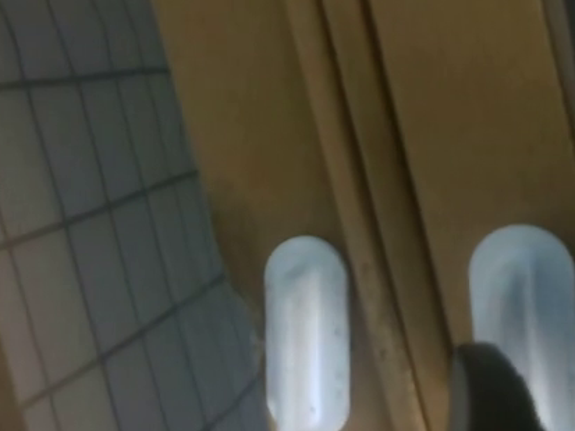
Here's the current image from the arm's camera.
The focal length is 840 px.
depth of the spot at pixel (208, 29)	15 cm
camera-to-spot at pixel (442, 285) distance	14 cm
estimated depth of the spot at pixel (283, 309)	15 cm
the spot at pixel (442, 285) to the spot at pixel (391, 374) dist	2 cm
straight-line distance the spot at pixel (283, 309) to the spot at pixel (497, 104)	5 cm
3D dist the spot at pixel (208, 29) to the spot at pixel (513, 53)	5 cm
depth order the spot at pixel (240, 129) vs the spot at pixel (497, 104) - farther	The spot at pixel (240, 129)
the spot at pixel (513, 53) camera range	13 cm
